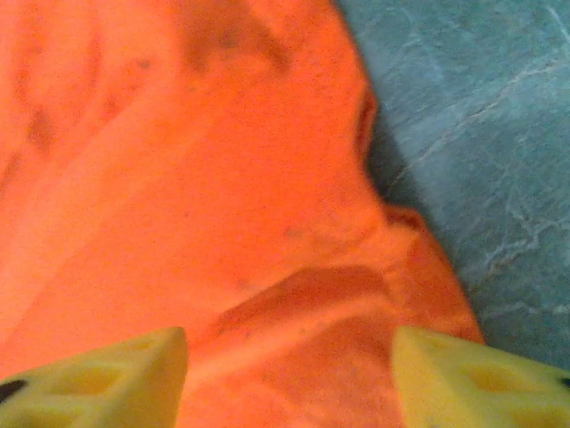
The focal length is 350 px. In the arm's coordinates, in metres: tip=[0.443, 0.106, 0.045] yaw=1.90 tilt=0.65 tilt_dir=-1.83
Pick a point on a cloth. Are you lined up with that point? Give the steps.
Cloth: at (187, 187)
Going straight down, the gripper lands at: (327, 313)
Error right in the image ≈ -0.059 m
Error up in the image ≈ 0.039 m
Image right, in the arm's axes = (cos(yaw), sin(yaw)) = (cos(1.90), sin(1.90)) = (-0.323, 0.946)
Image up, in the arm's axes = (-sin(yaw), cos(yaw)) = (-0.946, -0.323)
Move = error right · image right + error up · image up = -0.059 · (-0.323, 0.946) + 0.039 · (-0.946, -0.323) = (-0.018, -0.068) m
Goal = tip + move = (0.443, 0.106) + (-0.018, -0.068) = (0.425, 0.038) m
Distance to move = √((-0.018)² + (-0.068)²) = 0.070 m
Lined up (within 0.02 m)? 0.070 ≥ 0.02, so no
